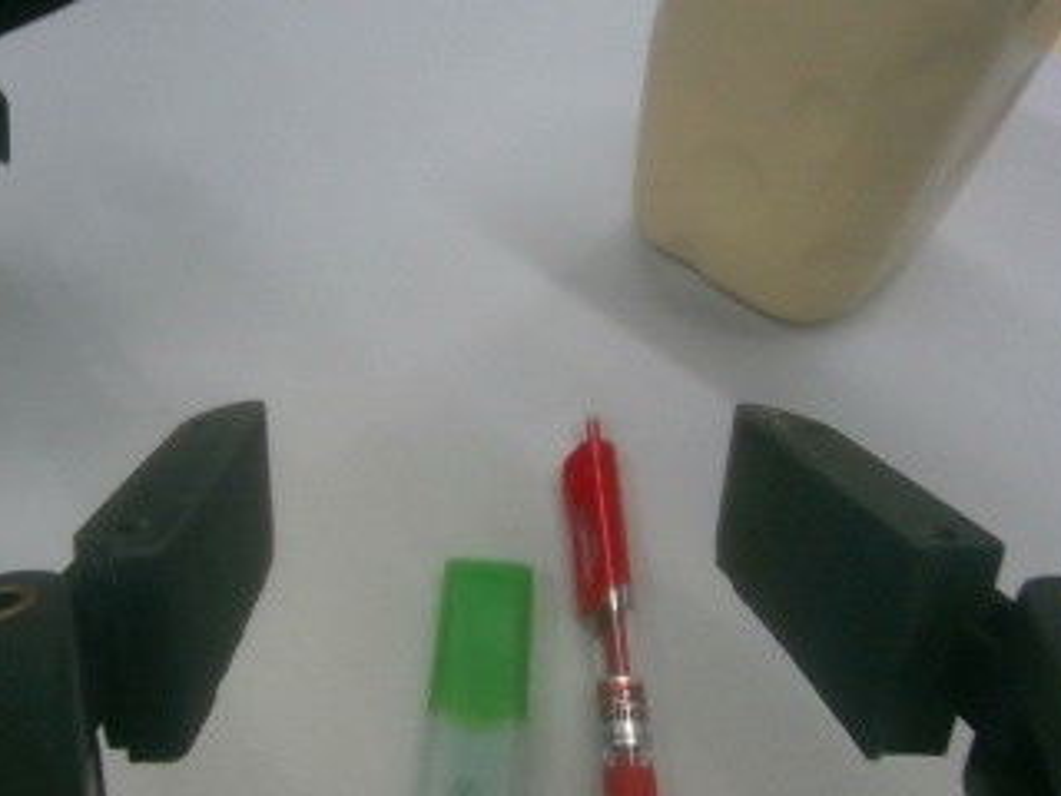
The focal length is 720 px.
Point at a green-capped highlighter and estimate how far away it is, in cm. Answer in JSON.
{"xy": [479, 664], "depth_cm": 17.5}
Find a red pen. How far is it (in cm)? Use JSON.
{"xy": [601, 565], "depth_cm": 19.0}
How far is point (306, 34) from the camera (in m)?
0.369
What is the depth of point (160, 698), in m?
0.069
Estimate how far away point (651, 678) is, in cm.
18.2
